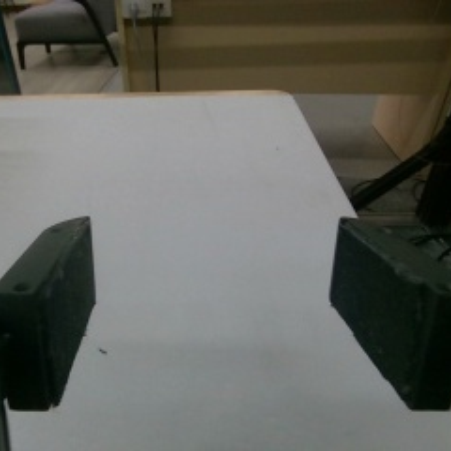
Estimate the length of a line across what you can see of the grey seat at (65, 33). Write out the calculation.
Real size ≈ 69.4 cm
Edges: (17, 35), (109, 33)
Apparent size = √((109 − 17)² + (35 − 33)²) = 92 px
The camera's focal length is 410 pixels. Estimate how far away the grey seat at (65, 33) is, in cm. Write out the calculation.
Depth = focal length × real size ÷ apparent size = 410 × 69.4 ÷ 92 = 309.3 cm
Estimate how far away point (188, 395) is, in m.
0.14
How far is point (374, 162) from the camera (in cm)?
175.5
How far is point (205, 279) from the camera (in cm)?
19.2
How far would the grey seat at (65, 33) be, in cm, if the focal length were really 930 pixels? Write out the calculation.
Depth = focal length × real size ÷ apparent size = 930 × 69.4 ÷ 92 = 701.5 cm
